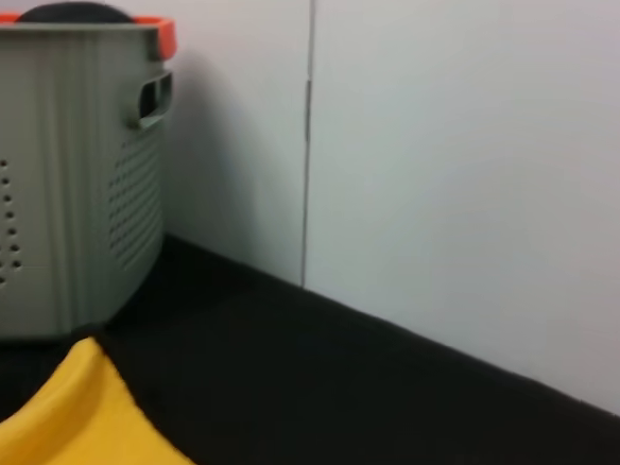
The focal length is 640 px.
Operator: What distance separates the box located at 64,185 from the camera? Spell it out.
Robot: Thirty-eight centimetres.
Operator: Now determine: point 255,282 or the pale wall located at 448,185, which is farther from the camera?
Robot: Point 255,282.
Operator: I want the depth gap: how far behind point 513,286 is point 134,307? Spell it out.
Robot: Nine centimetres.
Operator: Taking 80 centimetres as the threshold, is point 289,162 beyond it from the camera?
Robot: No.
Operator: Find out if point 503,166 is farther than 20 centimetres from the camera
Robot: Yes.
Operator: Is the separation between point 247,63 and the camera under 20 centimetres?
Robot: No.
